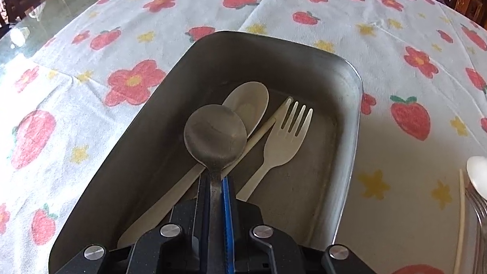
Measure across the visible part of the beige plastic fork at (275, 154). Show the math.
Actual size ≈ 1.9 cm
Edges: (264, 148), (288, 161)
Apparent size = √((288 − 264)² + (161 − 148)²) = 27 px
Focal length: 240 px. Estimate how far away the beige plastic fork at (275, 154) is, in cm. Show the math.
Distance = focal length × actual size ÷ apparent size = 240 × 1.9 ÷ 27 = 16.9 cm
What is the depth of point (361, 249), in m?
0.12
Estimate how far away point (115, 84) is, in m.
0.24
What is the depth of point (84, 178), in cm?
17.9
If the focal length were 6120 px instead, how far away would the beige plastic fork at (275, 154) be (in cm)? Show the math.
Distance = focal length × actual size ÷ apparent size = 6120 × 1.9 ÷ 27 = 430.7 cm
